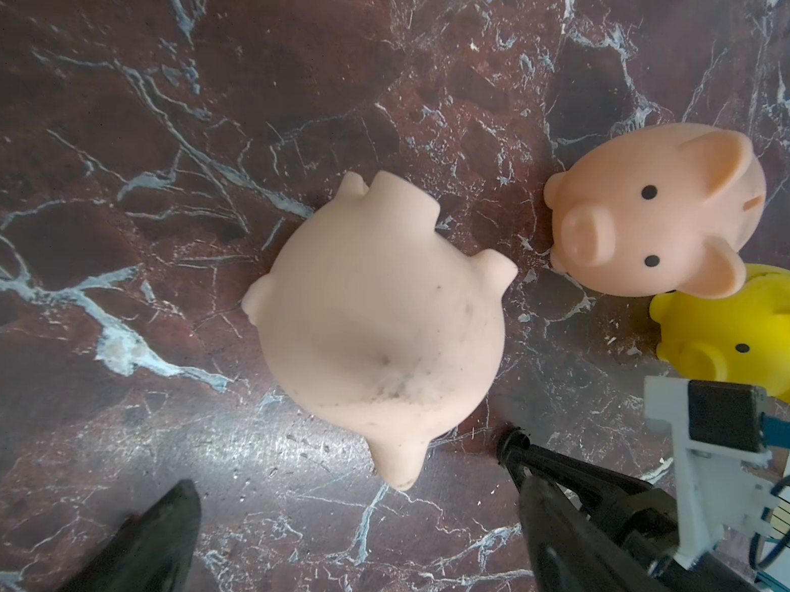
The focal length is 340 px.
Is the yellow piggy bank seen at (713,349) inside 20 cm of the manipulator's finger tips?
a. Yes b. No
b

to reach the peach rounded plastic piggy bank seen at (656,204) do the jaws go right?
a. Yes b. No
a

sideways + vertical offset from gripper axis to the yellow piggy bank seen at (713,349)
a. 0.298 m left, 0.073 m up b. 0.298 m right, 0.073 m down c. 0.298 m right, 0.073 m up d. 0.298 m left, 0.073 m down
b

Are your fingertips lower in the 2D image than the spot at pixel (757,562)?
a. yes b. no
b

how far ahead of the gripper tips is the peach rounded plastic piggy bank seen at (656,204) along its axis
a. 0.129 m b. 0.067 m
a

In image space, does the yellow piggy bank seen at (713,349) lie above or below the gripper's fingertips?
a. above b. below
a

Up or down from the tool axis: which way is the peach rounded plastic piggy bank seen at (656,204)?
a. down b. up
b

